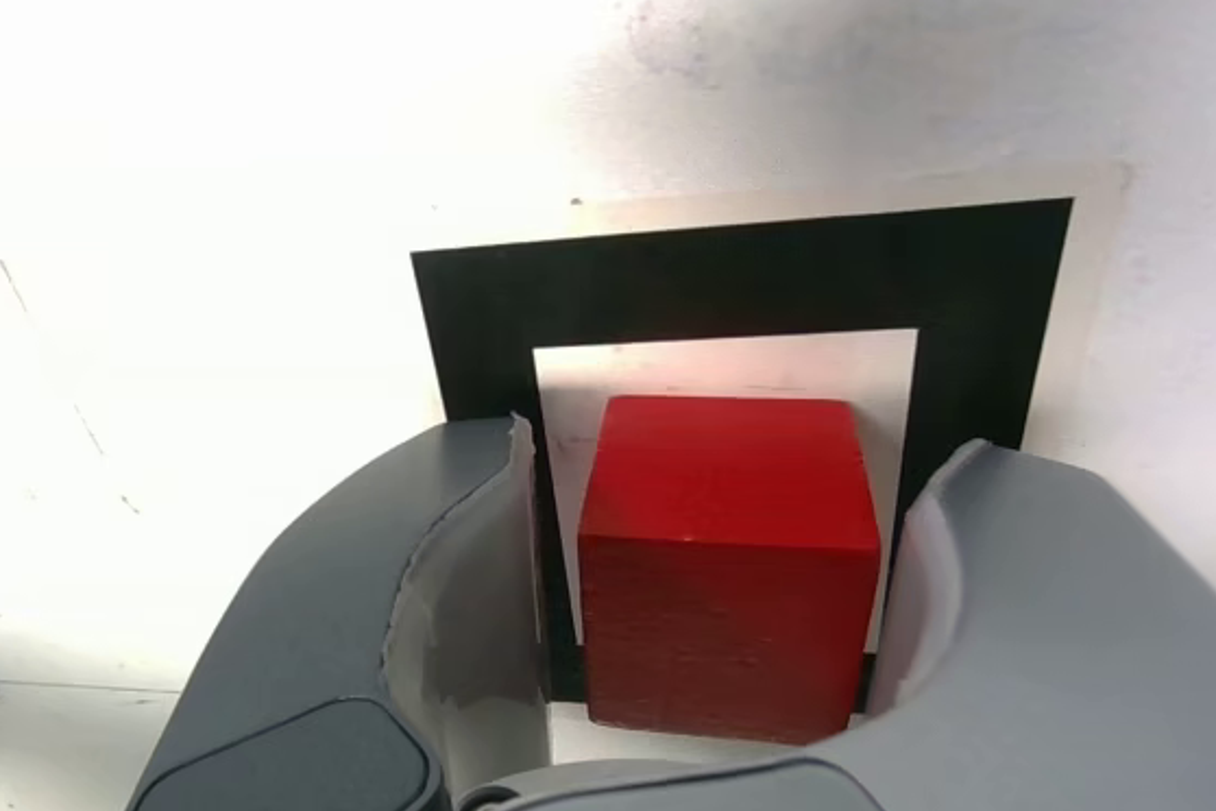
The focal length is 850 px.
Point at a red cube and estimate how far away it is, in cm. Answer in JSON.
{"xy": [728, 546], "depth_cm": 11.4}
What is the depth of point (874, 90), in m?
0.114
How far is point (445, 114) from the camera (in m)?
0.126
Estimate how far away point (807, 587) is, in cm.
11.4
